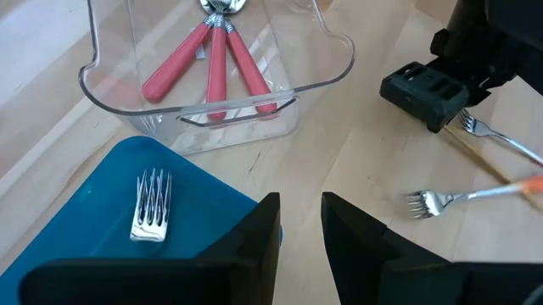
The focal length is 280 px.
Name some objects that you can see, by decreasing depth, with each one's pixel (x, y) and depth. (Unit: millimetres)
clear plastic bin: [290, 42]; 311 mm
wooden chopstick: [494, 169]; 298 mm
silver fork: [426, 203]; 268 mm
silver fork: [152, 211]; 215 mm
blue tray: [95, 222]; 197 mm

